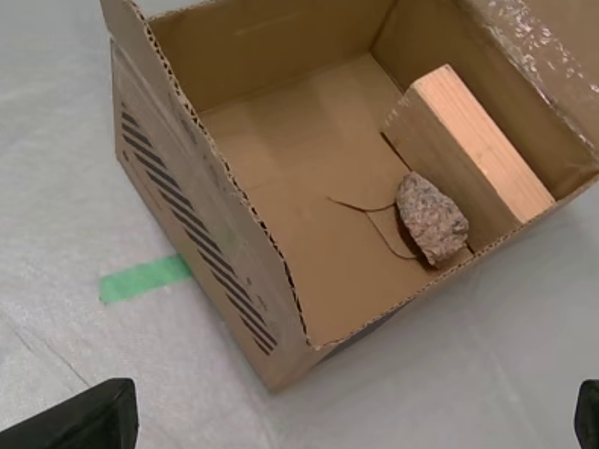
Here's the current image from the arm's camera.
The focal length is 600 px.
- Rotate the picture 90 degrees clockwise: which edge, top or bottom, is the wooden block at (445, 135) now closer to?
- Bottom
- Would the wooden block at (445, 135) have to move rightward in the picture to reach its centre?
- No
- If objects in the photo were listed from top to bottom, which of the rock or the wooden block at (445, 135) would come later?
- The rock
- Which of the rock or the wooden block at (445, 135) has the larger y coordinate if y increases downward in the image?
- The rock
